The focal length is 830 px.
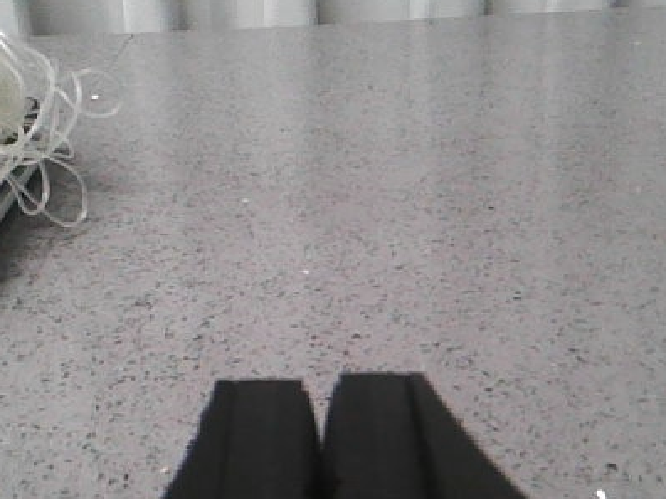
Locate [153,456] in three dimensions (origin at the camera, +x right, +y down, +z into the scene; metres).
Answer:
(-0.054, 0.062, 0.250)

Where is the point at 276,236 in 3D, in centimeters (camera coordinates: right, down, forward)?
(-2.6, -0.6, 37.8)

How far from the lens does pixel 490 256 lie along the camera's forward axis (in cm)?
35.8

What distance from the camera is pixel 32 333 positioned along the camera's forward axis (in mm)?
311

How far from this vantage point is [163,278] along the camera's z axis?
0.346 meters

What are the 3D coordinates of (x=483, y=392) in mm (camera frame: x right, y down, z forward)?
(49, 46, 275)

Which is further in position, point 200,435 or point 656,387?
point 656,387

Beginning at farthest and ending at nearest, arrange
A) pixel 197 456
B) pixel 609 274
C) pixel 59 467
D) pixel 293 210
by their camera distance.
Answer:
pixel 293 210, pixel 609 274, pixel 59 467, pixel 197 456

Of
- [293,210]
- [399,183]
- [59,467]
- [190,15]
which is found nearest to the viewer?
[59,467]

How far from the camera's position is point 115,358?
294mm

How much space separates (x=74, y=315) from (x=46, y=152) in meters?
0.148

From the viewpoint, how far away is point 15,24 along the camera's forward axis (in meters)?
0.761

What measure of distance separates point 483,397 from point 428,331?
4.1 cm

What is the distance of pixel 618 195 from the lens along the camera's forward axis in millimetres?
409

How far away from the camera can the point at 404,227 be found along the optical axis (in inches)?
15.05

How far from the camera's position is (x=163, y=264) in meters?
0.356

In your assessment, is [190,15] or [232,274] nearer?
[232,274]

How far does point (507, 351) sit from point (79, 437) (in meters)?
0.146

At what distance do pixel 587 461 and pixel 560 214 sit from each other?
16.7cm

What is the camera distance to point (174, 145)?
488 millimetres

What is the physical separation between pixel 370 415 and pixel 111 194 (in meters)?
0.352

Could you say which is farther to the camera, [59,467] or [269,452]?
[59,467]

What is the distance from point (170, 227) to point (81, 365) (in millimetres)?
109
